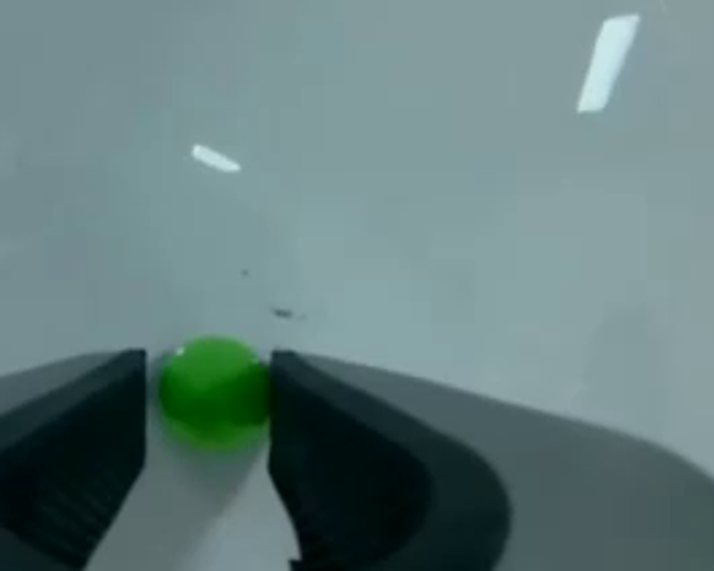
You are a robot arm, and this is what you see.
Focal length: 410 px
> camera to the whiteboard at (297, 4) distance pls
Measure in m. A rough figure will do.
roughly 0.12 metres
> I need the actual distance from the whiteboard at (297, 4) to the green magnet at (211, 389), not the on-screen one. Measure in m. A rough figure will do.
roughly 0.13 metres
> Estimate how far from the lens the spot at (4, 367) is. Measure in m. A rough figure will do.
roughly 0.10 metres
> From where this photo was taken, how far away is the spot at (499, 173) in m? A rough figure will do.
roughly 0.14 metres
